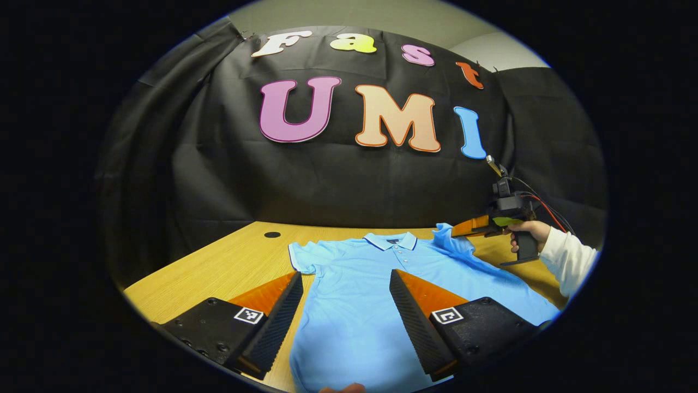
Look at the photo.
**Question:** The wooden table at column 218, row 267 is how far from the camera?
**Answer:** About 26.7 centimeters

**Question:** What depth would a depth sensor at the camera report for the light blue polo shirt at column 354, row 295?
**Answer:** About 24.8 centimeters

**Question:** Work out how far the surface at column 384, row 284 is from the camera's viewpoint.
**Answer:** About 28.3 centimeters

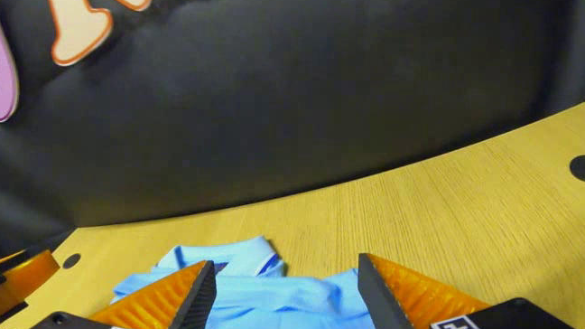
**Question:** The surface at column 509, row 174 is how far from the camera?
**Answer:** About 27.6 centimeters

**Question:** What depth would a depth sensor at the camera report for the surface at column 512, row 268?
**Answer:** About 18.0 centimeters

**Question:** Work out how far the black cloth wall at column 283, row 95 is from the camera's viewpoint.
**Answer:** About 34.3 centimeters

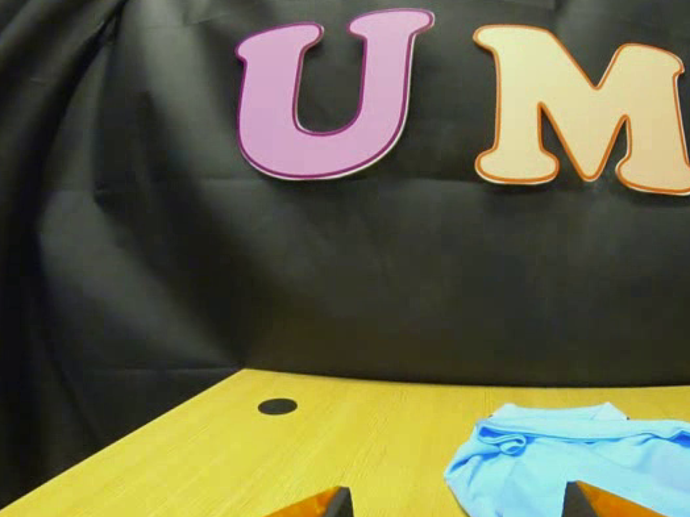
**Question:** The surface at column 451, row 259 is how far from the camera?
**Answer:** About 57.6 centimeters

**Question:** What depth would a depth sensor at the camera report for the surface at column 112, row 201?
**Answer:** About 72.0 centimeters

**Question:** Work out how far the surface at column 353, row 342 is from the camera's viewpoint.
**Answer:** About 64.5 centimeters

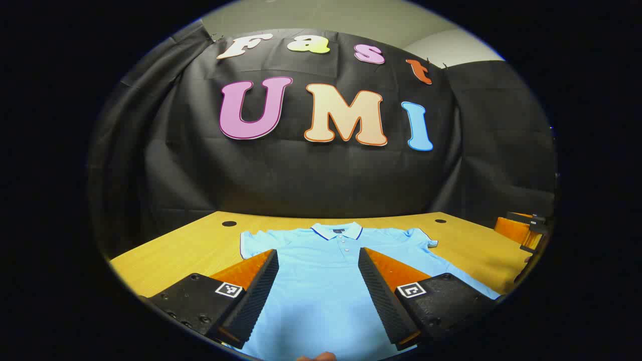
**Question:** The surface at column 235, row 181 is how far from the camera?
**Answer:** About 59.0 centimeters

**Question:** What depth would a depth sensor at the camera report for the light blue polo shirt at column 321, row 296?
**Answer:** About 19.7 centimeters

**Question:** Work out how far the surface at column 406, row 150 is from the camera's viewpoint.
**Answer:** About 61.9 centimeters

